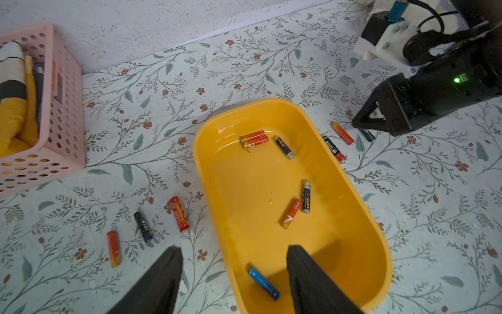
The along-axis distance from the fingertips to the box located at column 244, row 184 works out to sixteen centimetres.
